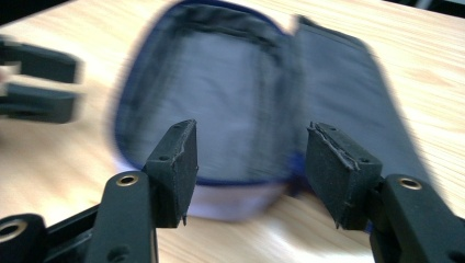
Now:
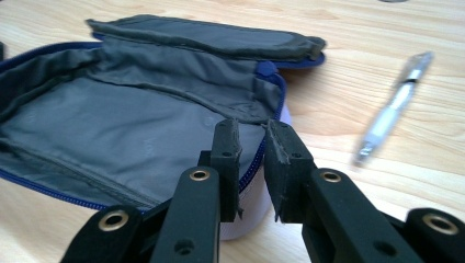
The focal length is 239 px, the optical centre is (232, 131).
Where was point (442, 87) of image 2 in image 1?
out of view
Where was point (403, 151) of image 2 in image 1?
out of view
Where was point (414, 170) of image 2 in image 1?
out of view
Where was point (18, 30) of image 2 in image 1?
[87, 44]
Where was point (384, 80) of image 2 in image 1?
out of view
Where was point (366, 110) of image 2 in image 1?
out of view
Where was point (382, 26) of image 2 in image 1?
out of view
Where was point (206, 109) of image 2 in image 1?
hidden
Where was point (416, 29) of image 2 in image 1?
out of view
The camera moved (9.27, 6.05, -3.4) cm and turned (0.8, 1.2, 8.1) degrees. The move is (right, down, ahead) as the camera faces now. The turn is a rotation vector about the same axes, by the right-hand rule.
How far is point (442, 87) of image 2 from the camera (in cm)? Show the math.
Match in image 1: out of view, so can't triangulate
Depth ≈ 19.5 cm
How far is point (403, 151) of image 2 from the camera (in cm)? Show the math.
Match in image 1: out of view, so can't triangulate
Depth ≈ 16.0 cm
